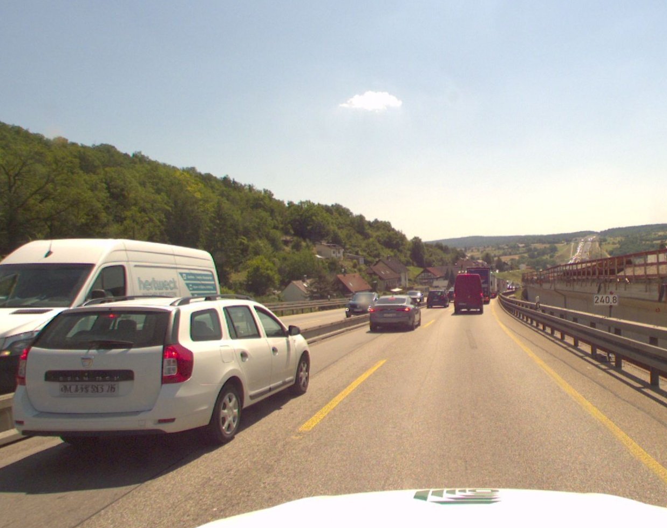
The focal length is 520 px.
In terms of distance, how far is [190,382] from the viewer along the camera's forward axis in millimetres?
5115

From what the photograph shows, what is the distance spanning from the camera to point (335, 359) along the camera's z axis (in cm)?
1244

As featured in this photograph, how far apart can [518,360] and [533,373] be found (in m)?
1.76

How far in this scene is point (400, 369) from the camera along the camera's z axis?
10233 mm

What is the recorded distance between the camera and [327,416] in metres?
6.52

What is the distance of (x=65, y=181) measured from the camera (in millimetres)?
81124

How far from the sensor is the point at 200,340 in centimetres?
550

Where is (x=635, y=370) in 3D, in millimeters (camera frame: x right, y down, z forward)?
(6115, 2122, 9497)

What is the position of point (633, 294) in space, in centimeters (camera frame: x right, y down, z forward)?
(1599, 158, 2526)

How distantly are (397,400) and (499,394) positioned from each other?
1.49 m

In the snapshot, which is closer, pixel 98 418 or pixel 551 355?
pixel 98 418

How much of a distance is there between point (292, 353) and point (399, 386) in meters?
1.88

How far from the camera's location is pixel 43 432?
4655mm

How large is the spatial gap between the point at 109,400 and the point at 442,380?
18.3ft

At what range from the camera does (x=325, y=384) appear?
8981mm

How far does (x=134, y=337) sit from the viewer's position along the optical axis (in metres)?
4.86

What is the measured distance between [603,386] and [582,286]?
3244cm

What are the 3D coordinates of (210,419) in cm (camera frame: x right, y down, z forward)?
(-114, 151, 544)

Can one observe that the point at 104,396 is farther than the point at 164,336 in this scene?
No

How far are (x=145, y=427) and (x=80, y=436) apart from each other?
0.44 m

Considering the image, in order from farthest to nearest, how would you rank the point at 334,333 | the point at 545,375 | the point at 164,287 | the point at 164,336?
the point at 334,333 > the point at 164,287 > the point at 545,375 > the point at 164,336

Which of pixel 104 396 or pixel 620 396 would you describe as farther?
pixel 620 396

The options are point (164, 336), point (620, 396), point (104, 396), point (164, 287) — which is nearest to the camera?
point (104, 396)
